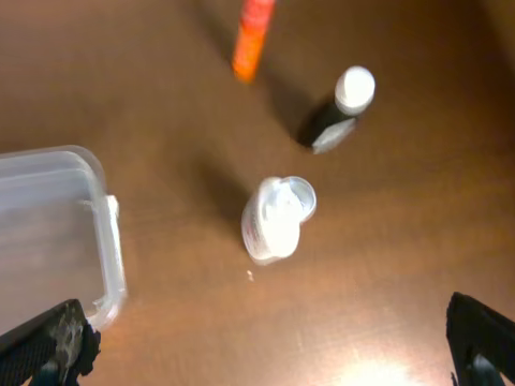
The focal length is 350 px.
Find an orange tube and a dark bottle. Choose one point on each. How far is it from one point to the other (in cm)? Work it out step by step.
Orange tube: at (256, 27), depth ≈ 33.4 cm
Dark bottle: at (330, 124), depth ≈ 34.4 cm
Difference across the image ≈ 11.8 cm
Depth difference = 34.4 - 33.4 = 1.0 cm
Distance = sqrt(difference across the image^2 + depth difference^2) = sqrt(11.8^2 + 1.0^2) = 11.8 cm
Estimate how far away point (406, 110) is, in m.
0.44
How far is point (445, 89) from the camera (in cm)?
46.2
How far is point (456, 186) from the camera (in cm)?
42.4
